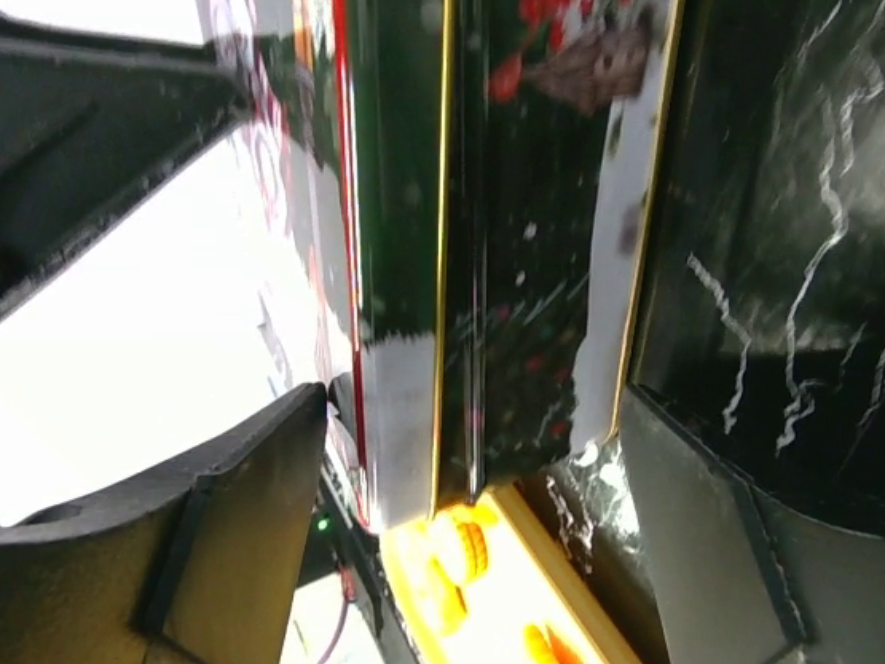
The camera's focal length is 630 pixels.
gripper tip distance to the yellow tray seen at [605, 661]: 9.5 cm
